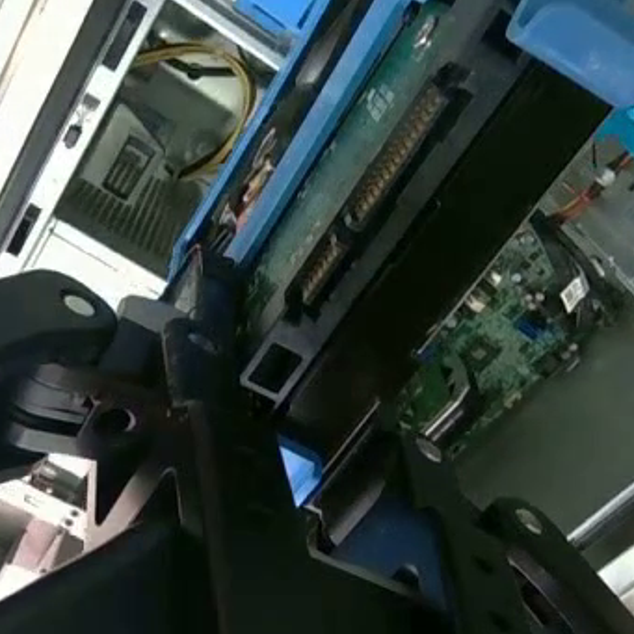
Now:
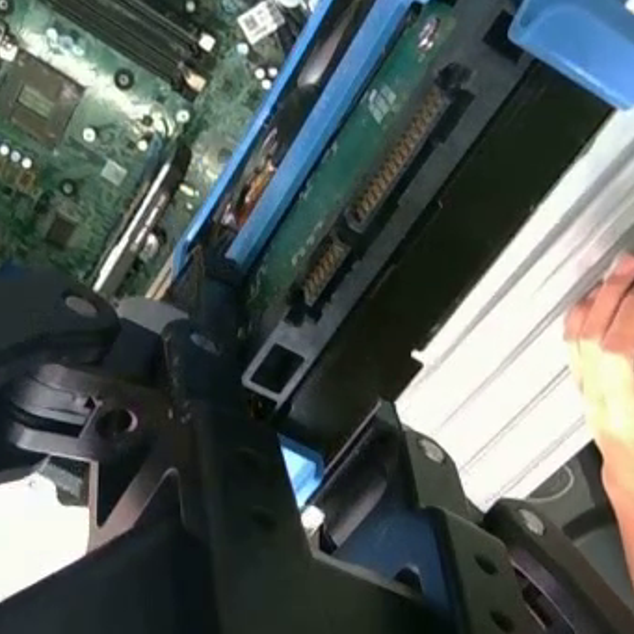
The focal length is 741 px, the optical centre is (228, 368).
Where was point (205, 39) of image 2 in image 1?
[495, 278]
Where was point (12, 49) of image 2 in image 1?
hidden
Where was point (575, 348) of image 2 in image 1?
out of view
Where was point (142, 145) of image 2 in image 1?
hidden
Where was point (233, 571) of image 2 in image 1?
on the gripper
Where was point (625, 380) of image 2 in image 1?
out of view
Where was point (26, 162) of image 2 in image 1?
hidden
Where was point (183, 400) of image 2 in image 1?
on the gripper
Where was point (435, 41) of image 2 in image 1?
moved
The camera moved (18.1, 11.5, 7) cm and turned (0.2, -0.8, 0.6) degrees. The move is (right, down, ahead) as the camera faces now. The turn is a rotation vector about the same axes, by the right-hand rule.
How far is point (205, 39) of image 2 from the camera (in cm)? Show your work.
Match in image 1: (495, 278)
Lens distortion: small
Without the rotation = (495, 278) rotated by (-0.2, 0.8, -0.6) degrees = (506, 277)
Shift in x = 506 − 205 = 301 px
Pixels from centre = 506 − 228 = 278 px
Depth = (focal length × move right − pixels from centre × move ahead) / shift = (741 × 18.1 − 278 × 7) / 301 = (13412.1 − 1946) / 301 = 11466.1 / 301 = 38.1 cm
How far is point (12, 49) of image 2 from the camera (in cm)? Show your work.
Match in image 1: hidden, so can't triangulate
Depth ≈ 40.9 cm
